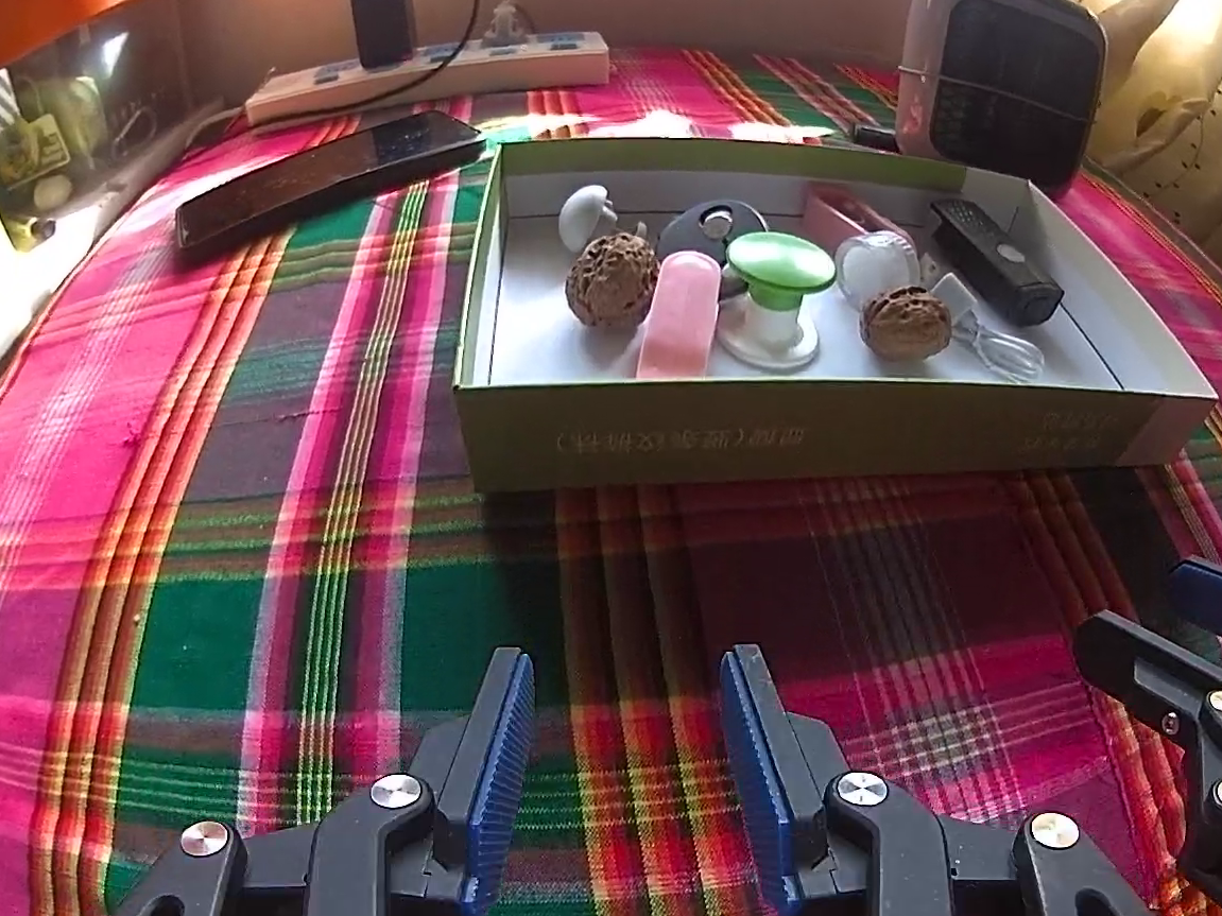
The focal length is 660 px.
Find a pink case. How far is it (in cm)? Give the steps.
Location: (678, 314)
Opposite edges: (648, 311), (715, 323)
Span in the image = √((715 - 648)² + (323 - 311)²) = 68 px
Actual span ≈ 1.8 cm
Distance from the camera = focal length · actual span / span in the image = 660 · 1.8 / 68 = 17.5 cm
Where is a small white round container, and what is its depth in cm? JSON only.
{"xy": [877, 269], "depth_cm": 19.9}
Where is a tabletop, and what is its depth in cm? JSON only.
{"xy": [222, 585], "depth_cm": 14.5}
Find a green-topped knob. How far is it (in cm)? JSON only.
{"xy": [779, 277], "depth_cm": 17.2}
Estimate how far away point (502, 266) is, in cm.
22.3
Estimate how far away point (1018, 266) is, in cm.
20.7
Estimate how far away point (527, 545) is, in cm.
15.6
